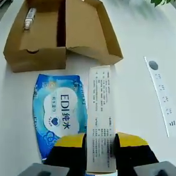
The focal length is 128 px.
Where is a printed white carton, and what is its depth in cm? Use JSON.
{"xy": [101, 117], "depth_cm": 11.9}
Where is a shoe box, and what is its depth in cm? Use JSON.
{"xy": [58, 29], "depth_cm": 40.1}
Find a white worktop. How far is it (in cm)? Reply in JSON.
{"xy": [161, 44], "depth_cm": 50.5}
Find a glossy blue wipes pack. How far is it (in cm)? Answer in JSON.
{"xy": [54, 114], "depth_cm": 24.1}
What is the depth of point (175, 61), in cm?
47.8
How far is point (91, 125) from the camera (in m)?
0.116
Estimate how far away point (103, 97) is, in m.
0.128
